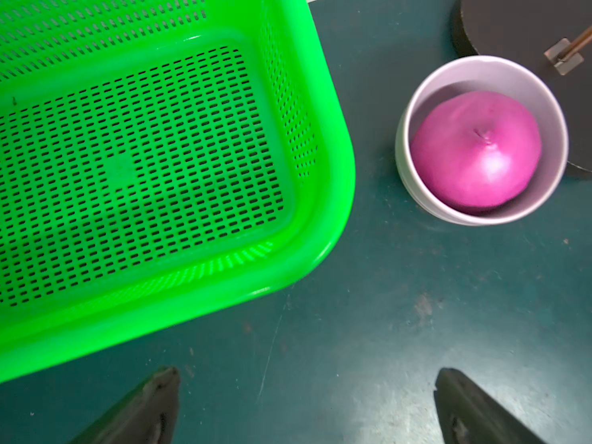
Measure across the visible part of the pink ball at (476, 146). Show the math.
Real size ~ 7.9 cm
Edges: (454, 97), (502, 204)
Size in pixels = sqrt((502 - 454)**2 + (204 - 97)**2) = 117 px
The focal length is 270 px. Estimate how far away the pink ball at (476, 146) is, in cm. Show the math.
Depth = focal length * real size / size in pixels = 270 * 7.9 / 117 = 18.2 cm
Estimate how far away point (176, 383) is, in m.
0.099
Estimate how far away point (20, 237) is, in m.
0.249
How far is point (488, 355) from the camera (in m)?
0.237
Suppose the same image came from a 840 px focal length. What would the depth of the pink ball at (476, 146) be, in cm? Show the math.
Depth = focal length * real size / size in pixels = 840 * 7.9 / 117 = 56.7 cm
